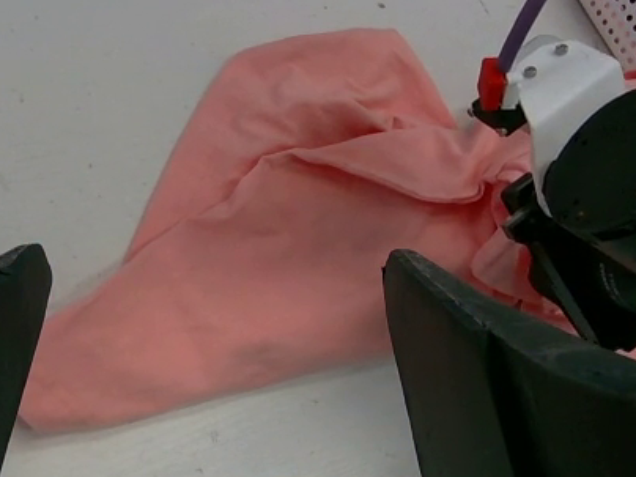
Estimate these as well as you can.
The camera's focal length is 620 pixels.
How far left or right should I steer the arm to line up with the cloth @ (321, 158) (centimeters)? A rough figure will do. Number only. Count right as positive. +6
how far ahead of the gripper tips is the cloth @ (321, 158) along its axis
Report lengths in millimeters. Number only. 205
